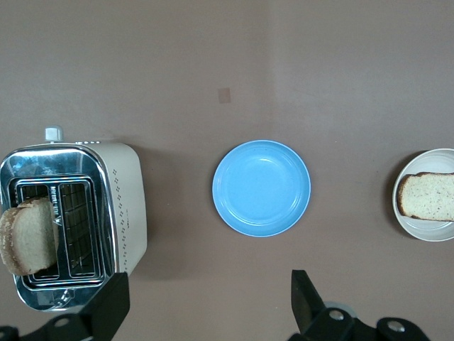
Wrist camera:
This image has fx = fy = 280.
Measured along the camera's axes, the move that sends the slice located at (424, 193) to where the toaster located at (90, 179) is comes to 60 cm left, 3 cm up and 19 cm back.
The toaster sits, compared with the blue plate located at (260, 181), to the left in the photo.
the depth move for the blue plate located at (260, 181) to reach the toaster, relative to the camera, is closer
